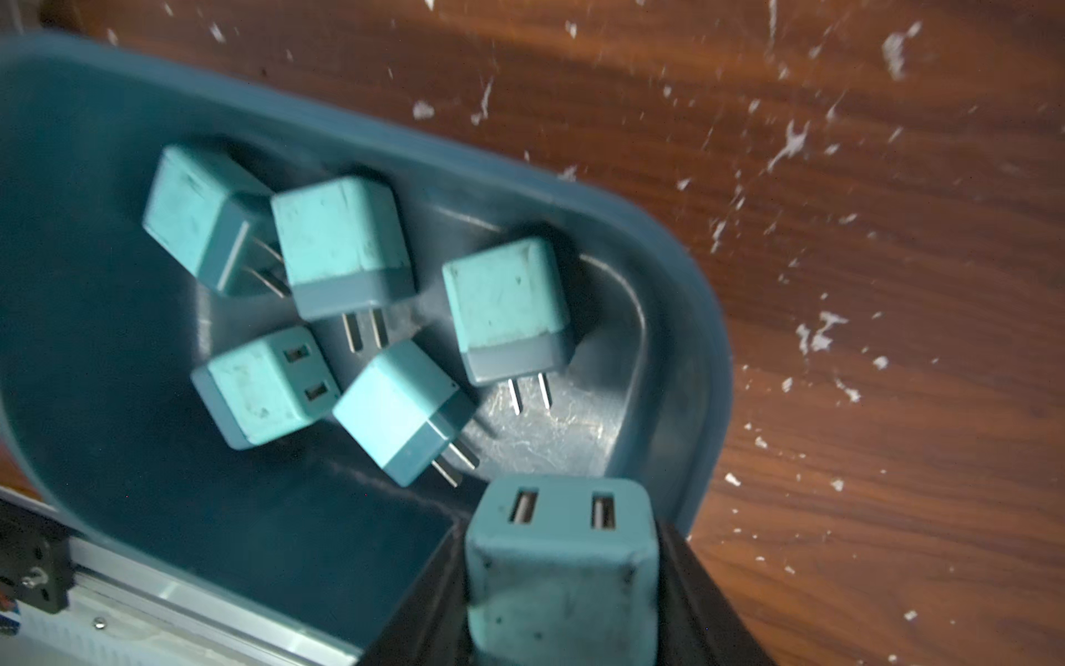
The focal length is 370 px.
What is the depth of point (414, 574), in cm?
16.3
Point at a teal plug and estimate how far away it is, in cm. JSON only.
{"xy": [559, 535], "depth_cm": 7.6}
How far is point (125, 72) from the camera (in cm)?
10.1
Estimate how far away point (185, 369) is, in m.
0.180
